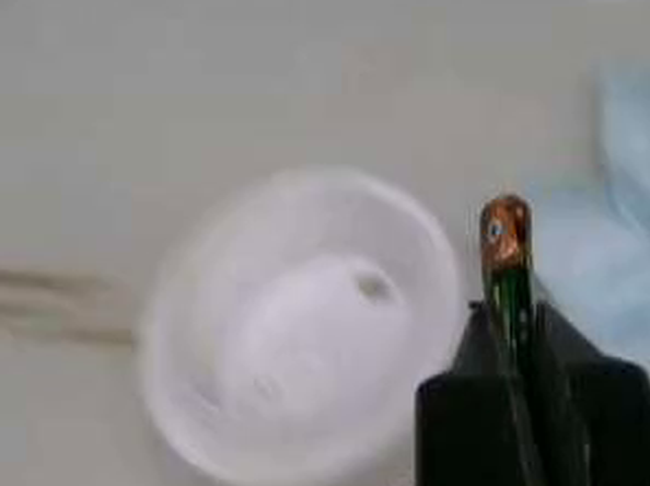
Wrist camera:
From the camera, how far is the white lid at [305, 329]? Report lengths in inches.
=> Approximately 9.1 in.
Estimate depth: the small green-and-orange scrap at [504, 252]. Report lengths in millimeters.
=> I'd estimate 134 mm.
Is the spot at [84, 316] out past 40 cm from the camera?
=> No
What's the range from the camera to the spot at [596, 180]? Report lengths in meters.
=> It's 0.248 m away.
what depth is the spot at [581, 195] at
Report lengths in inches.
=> Its depth is about 9.2 in.
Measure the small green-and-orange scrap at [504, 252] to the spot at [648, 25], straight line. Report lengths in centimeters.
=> Looks like 20.5 cm.
